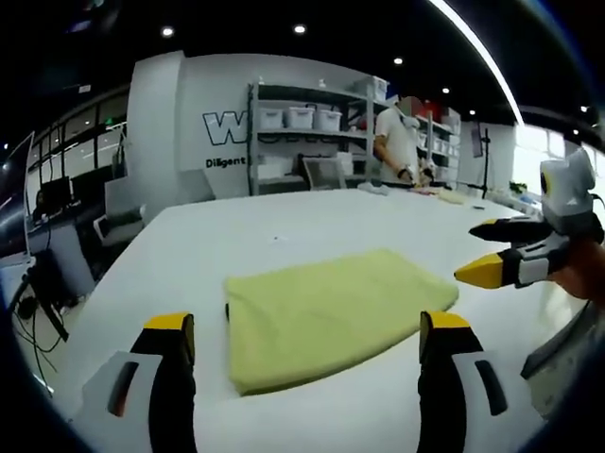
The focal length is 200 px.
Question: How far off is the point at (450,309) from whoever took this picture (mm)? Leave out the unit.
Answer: 246

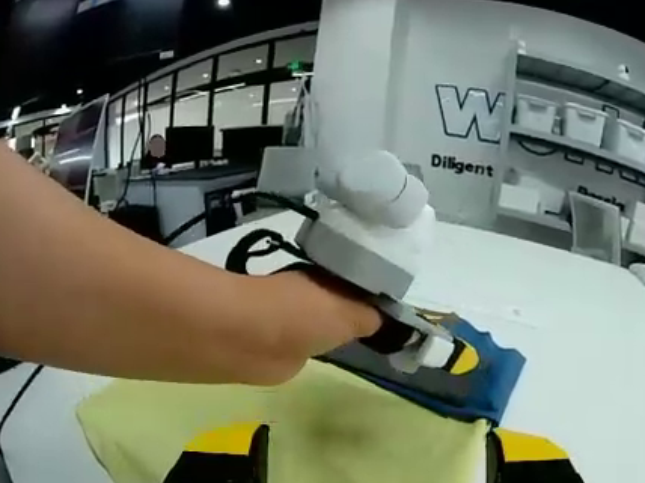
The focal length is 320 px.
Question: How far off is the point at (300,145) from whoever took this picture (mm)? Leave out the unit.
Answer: 2565

